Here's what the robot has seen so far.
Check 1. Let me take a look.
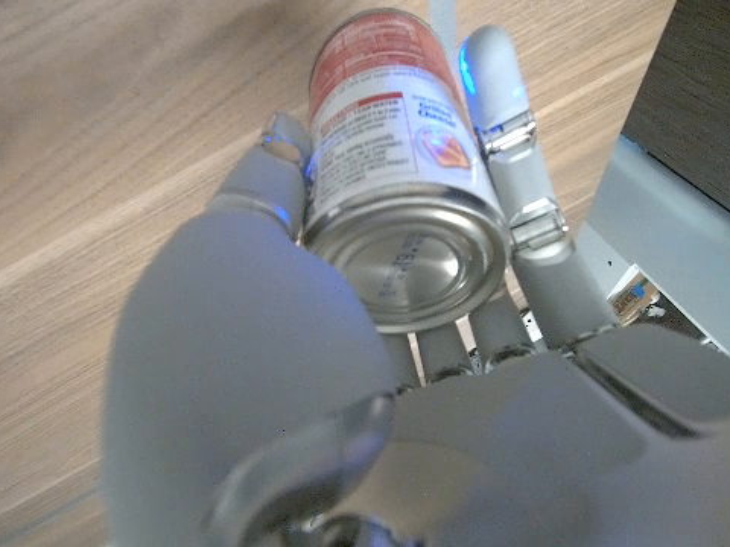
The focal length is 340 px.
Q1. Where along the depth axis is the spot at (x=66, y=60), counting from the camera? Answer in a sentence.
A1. Measured from the camera, the spot at (x=66, y=60) is 7 inches away.

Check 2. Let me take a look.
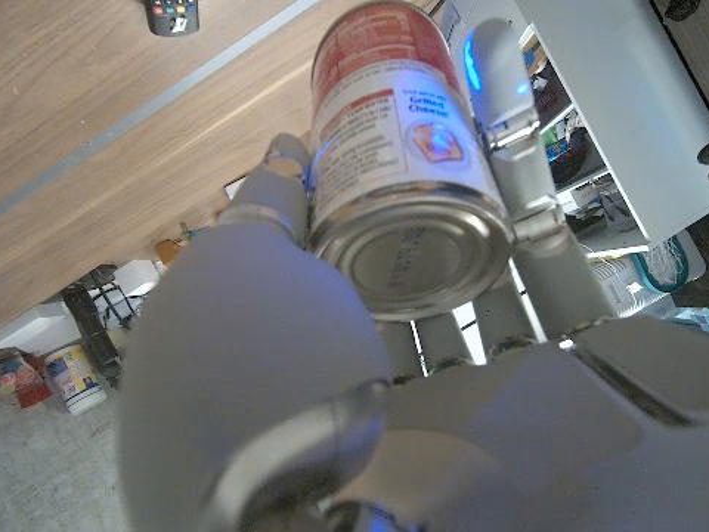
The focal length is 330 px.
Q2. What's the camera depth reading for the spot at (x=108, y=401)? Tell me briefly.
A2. The depth of the spot at (x=108, y=401) is 53 inches.

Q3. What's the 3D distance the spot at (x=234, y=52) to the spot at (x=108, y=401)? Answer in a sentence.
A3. Taking depth into account, the spot at (x=234, y=52) and the spot at (x=108, y=401) are 57 inches apart.

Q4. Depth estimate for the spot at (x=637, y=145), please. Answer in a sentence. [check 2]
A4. The picture puts the spot at (x=637, y=145) at a depth of 52 inches.

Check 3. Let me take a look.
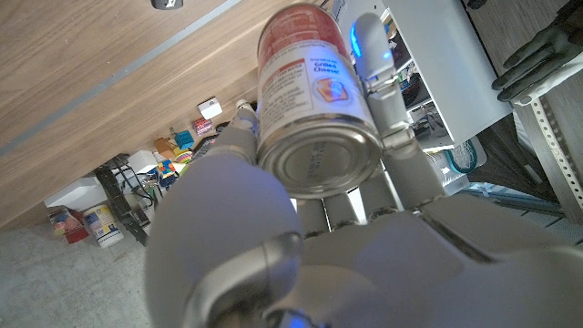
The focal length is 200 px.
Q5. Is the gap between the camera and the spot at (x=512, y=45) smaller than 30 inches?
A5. No.

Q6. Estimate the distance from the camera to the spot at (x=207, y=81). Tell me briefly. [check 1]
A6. The spot at (x=207, y=81) is at a depth of 8 inches.

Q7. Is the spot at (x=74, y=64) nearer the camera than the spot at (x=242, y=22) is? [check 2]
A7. Yes.

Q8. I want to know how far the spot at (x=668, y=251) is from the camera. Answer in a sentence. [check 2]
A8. Seen from the camera, the spot at (x=668, y=251) lies at a depth of 62 inches.

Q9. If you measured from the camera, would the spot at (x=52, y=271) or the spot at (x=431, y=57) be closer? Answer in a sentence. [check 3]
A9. In the comparison between the spot at (x=52, y=271) and the spot at (x=431, y=57), the closer to the camera is the spot at (x=52, y=271).

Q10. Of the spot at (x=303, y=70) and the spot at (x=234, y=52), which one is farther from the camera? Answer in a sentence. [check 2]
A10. Of the two, the spot at (x=234, y=52) and the spot at (x=303, y=70), the farther is the spot at (x=303, y=70).

